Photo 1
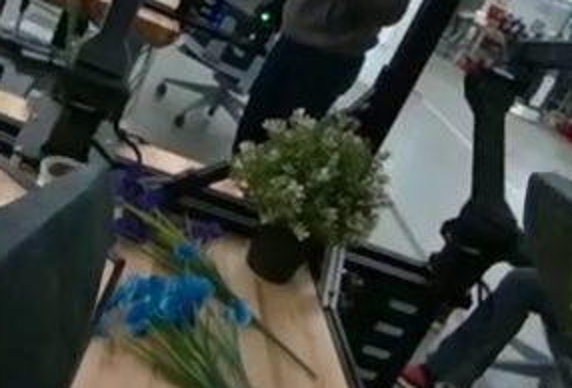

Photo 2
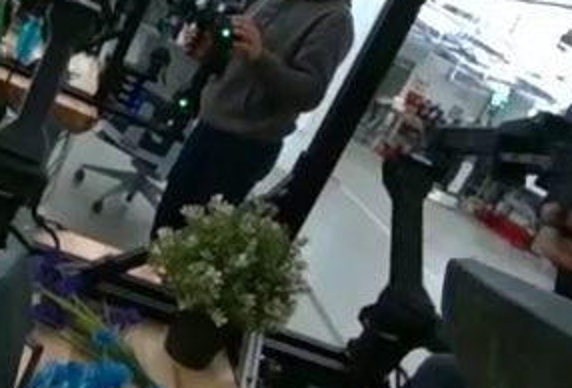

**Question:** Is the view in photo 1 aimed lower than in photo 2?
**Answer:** Yes

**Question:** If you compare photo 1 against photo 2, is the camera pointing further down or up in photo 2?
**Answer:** Up

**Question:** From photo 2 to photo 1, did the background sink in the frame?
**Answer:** No

